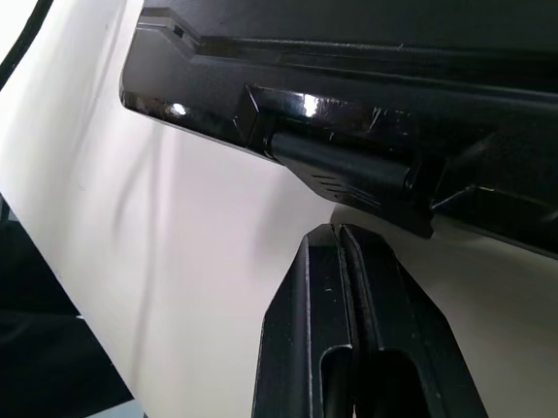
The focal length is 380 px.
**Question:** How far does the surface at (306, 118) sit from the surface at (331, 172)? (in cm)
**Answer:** That's roughly 1.1 cm.

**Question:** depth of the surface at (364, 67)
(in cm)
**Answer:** It's roughly 6.4 cm from the lens.

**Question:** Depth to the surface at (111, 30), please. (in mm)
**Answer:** The surface at (111, 30) sits about 190 mm away.

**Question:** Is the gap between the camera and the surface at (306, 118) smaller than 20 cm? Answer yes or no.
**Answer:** yes

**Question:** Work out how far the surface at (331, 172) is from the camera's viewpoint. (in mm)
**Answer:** Maybe 65 mm.

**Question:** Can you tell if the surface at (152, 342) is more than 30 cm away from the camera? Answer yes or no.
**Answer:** no

